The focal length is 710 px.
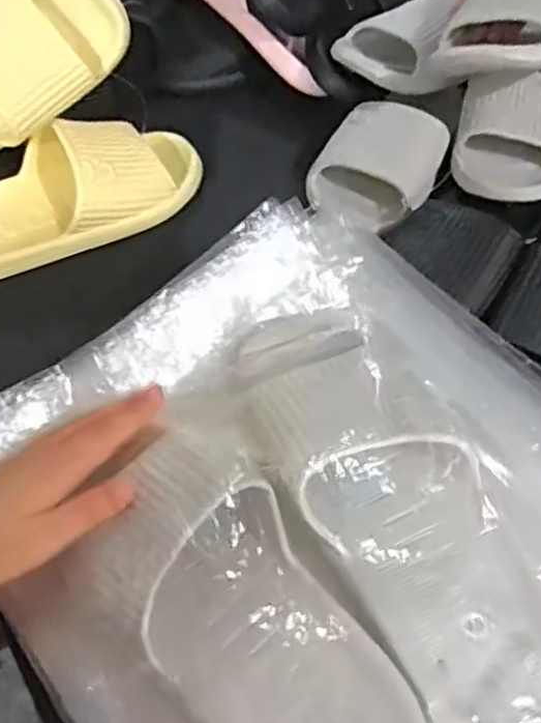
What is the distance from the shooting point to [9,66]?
1.881 feet

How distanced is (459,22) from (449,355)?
325 mm

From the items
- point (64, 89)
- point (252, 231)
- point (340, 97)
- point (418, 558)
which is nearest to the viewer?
point (418, 558)

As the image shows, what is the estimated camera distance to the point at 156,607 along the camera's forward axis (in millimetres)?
363

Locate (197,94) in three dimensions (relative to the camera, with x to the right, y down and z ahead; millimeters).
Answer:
(-79, -287, 768)

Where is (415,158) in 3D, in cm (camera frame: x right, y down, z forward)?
(12.8, -17.9, 62.7)

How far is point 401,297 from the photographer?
0.525 meters

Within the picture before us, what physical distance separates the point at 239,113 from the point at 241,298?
0.333 metres

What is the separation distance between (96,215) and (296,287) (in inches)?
7.69

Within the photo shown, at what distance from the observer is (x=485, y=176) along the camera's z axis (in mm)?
645

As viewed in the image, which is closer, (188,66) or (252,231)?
(252,231)

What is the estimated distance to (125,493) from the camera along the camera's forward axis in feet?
1.295

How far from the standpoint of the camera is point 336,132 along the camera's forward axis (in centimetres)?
67.2

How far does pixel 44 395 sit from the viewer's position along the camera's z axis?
472 millimetres

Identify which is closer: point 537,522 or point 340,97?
point 537,522

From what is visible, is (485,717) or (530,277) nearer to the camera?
(485,717)

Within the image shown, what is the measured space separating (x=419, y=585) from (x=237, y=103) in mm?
559

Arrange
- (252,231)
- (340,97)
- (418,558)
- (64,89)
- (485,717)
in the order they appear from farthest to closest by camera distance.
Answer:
(340,97) → (64,89) → (252,231) → (418,558) → (485,717)

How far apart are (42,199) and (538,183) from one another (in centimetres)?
44.0

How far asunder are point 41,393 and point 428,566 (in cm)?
26.7

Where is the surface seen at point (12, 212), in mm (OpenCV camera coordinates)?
(-214, -124, 601)

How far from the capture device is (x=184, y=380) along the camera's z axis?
0.487 metres

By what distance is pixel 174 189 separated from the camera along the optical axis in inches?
24.92
